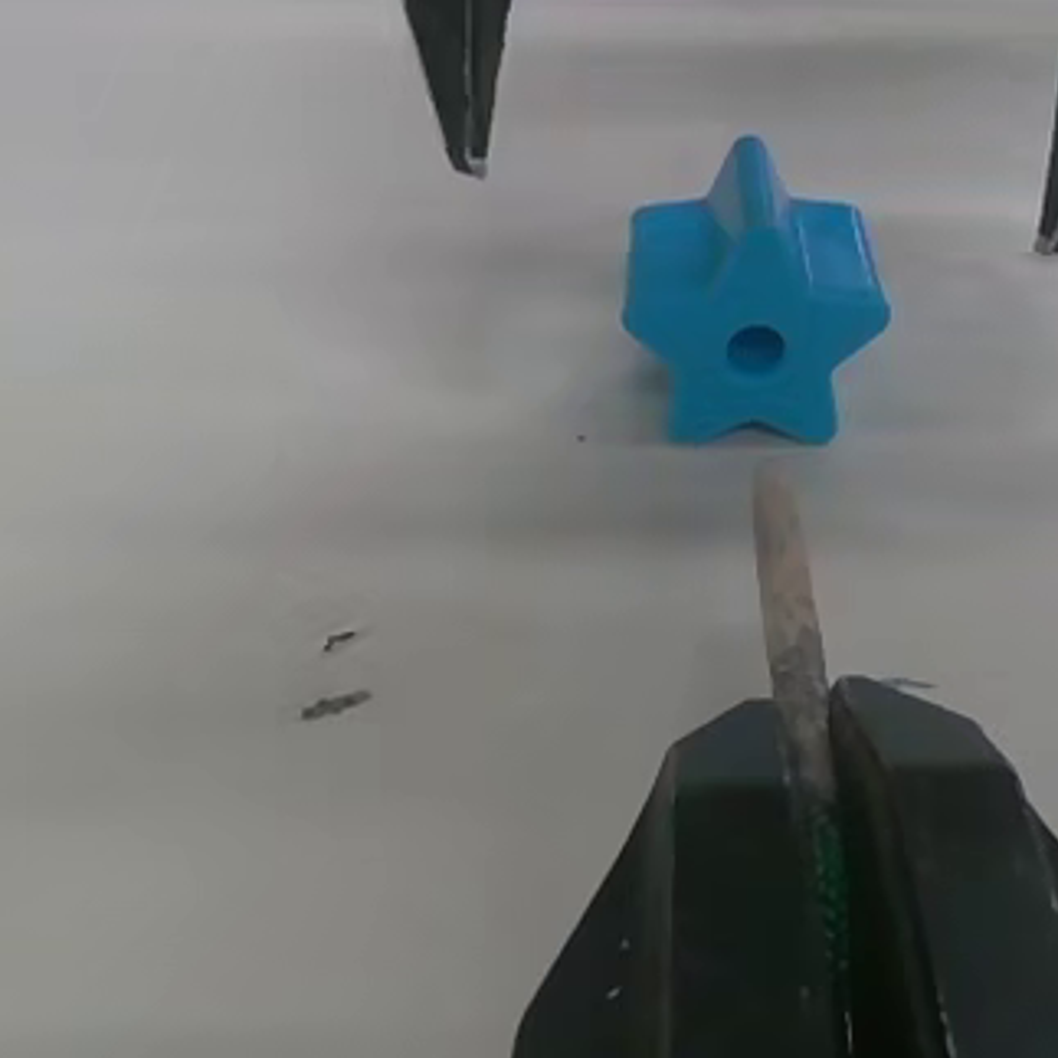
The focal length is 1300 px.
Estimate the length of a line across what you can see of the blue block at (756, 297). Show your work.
Real span ≈ 3.8 cm
Opposite edges: (756, 139), (756, 424)
Apparent span = 424 - 139 = 285 px
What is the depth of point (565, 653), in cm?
14.4
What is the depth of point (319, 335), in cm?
19.4
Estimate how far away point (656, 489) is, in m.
0.166
